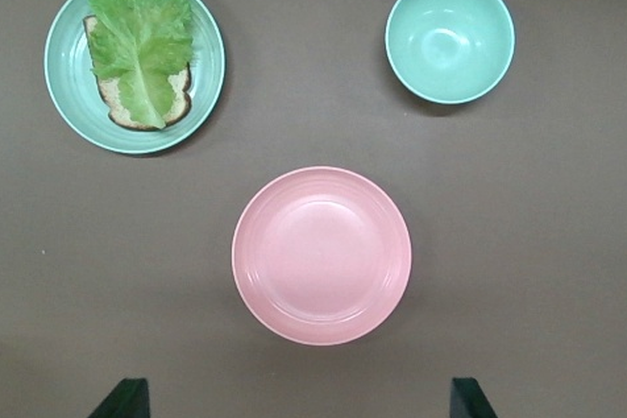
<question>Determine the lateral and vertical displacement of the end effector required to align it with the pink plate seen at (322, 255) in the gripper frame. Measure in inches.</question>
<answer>left: 0.1 inches, down: 1.6 inches</answer>
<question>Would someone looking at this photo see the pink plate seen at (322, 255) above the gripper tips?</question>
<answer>yes</answer>
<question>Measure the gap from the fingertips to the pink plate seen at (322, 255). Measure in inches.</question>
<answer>16.5 inches</answer>
